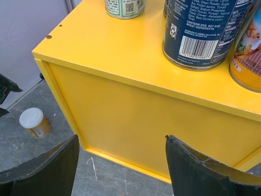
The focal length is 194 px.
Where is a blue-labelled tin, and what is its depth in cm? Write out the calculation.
Position in the image: (203, 30)
Edge pixels: (164, 35), (236, 35)
Apparent span = 236 - 164 = 72 px
Actual span ≈ 7.7 cm
Distance = focal length * actual span / apparent span = 194 * 7.7 / 72 = 20.7 cm
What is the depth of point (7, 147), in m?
0.58
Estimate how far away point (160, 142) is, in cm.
35.3
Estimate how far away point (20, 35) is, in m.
0.65
